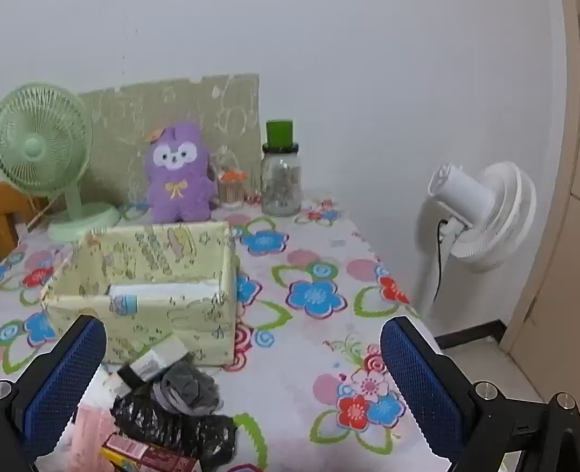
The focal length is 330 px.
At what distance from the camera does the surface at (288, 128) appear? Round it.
60 centimeters
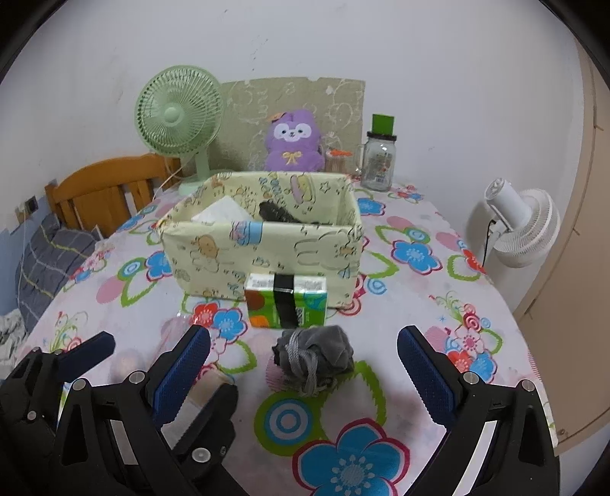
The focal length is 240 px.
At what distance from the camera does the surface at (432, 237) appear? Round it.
36 centimeters
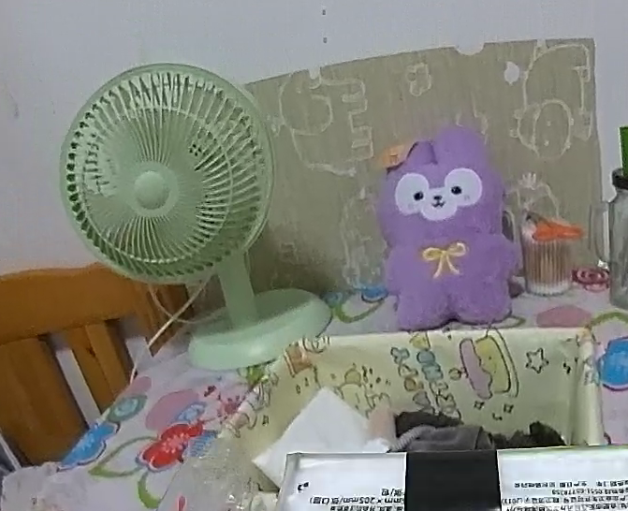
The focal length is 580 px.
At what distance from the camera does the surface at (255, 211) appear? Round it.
54 centimeters
